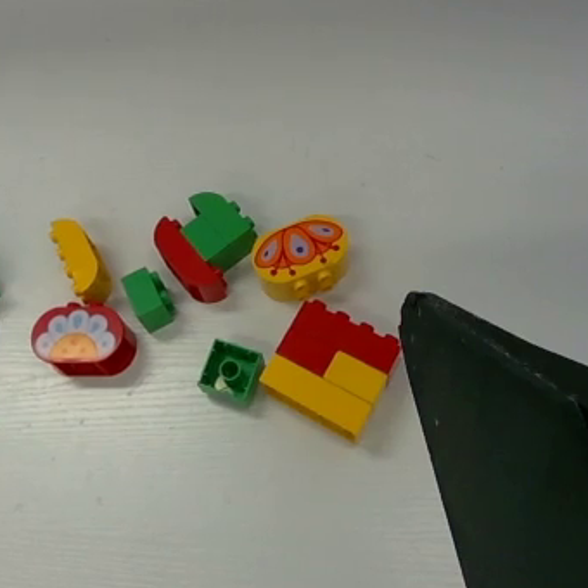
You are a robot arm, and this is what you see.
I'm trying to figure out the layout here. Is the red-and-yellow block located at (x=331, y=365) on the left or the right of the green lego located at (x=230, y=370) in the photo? Right.
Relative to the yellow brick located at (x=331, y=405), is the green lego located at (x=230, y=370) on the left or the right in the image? Left.
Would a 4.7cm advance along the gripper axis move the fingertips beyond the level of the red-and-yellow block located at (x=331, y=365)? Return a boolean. False
